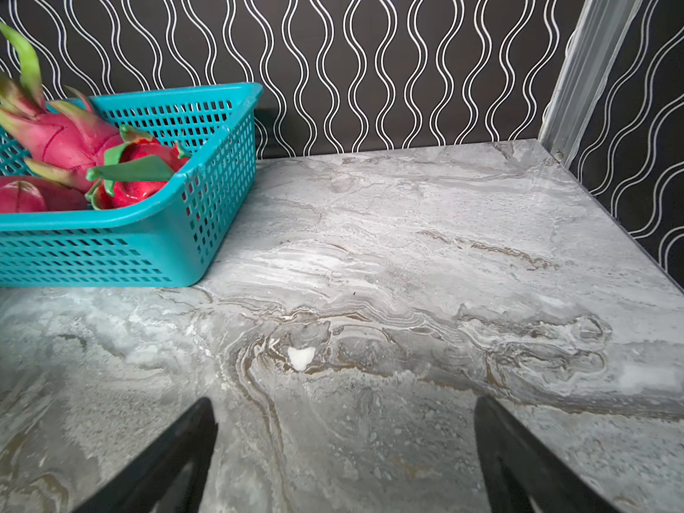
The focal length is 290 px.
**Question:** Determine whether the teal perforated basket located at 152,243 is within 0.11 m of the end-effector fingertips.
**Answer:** no

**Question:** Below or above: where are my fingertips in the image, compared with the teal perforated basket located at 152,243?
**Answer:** below

